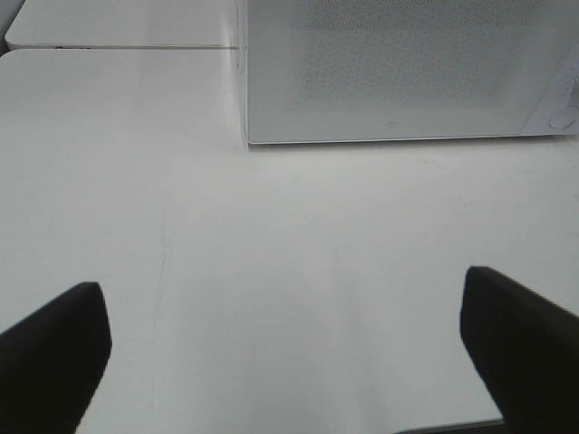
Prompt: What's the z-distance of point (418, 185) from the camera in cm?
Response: 52.2 cm

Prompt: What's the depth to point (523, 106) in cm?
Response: 53.9 cm

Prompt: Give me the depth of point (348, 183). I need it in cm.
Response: 51.9 cm

